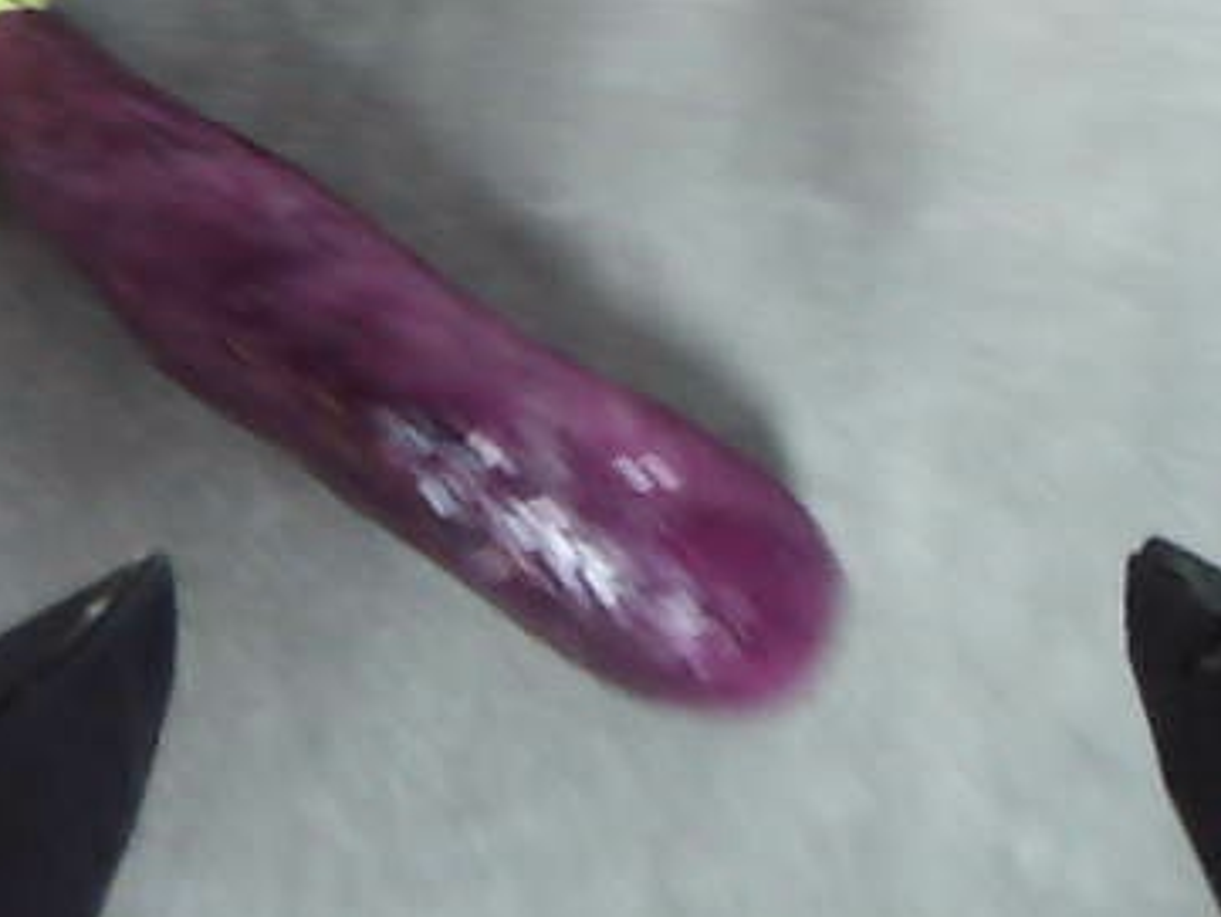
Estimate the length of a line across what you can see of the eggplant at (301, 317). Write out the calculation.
Physical span ≈ 3.3 cm
Opposite edges: (234, 418), (368, 218)
Span in pixels = √((368 - 234)² + (418 - 218)²) = 241 px
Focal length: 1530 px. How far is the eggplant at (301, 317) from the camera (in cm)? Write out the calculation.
Depth = focal length × physical span / span in pixels = 1530 × 3.3 / 241 = 21.0 cm
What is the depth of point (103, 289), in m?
0.21
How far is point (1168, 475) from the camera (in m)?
0.28
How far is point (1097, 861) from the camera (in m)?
0.27
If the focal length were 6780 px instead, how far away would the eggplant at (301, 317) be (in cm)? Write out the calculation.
Depth = focal length × physical span / span in pixels = 6780 × 3.3 / 241 = 92.8 cm
